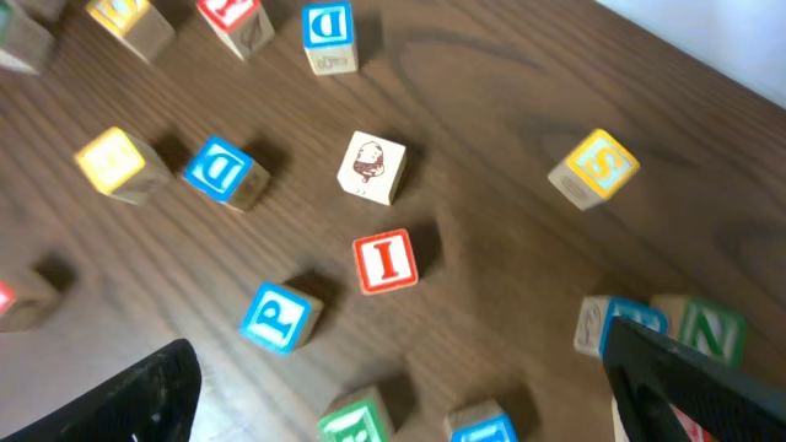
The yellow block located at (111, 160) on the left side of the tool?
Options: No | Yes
Yes
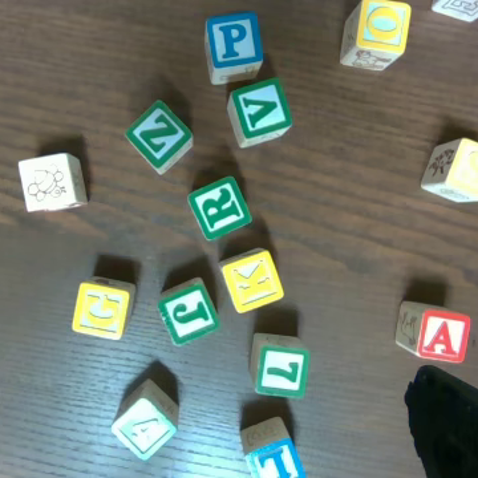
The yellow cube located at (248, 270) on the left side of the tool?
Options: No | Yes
No
